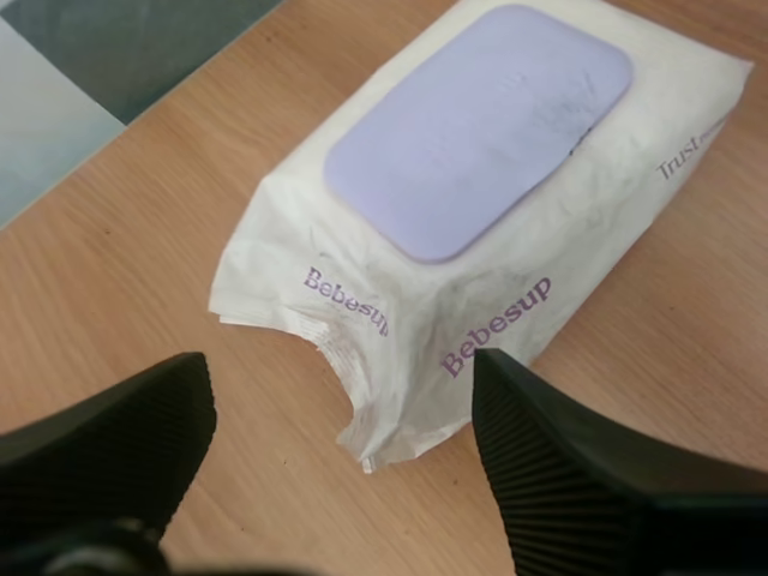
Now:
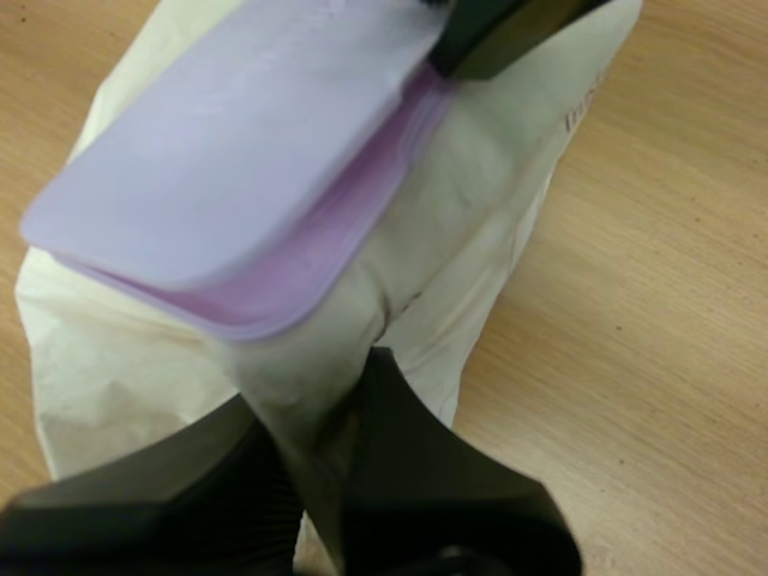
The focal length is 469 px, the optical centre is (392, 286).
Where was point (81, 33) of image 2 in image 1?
[336, 40]
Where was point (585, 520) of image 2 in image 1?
hidden
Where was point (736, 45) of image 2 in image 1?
out of view
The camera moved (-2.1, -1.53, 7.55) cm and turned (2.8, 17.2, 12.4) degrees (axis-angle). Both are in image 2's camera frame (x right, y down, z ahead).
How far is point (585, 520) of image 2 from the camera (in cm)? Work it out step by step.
In image 1: hidden, so can't triangulate
Estimated depth ≈ 12.7 cm
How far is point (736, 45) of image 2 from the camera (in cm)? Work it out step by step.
In image 1: out of view, so can't triangulate
Estimated depth ≈ 18.6 cm
